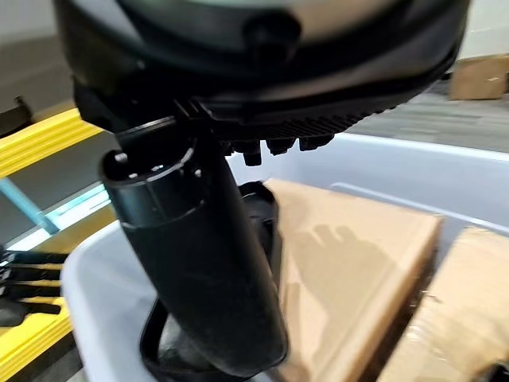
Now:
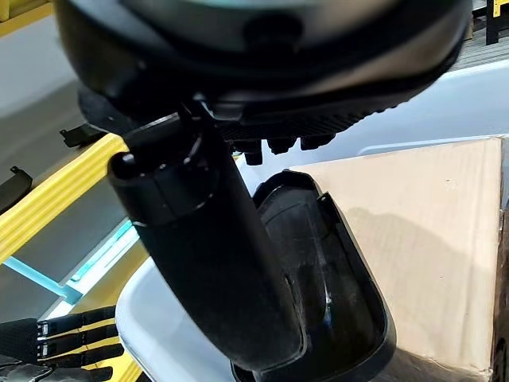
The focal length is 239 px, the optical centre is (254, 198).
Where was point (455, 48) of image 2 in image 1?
on the gripper
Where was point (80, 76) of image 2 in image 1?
on the gripper
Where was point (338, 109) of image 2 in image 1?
on the gripper
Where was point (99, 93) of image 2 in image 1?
on the gripper
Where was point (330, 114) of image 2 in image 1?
on the gripper
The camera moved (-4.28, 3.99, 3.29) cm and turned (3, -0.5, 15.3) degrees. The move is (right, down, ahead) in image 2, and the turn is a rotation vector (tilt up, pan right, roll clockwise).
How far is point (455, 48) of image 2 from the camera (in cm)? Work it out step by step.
Match in image 1: it moves with the camera, so can't triangulate
Estimated depth ≈ 4.9 cm
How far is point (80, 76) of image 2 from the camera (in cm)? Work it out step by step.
Match in image 1: it moves with the camera, so can't triangulate
Estimated depth ≈ 5.3 cm
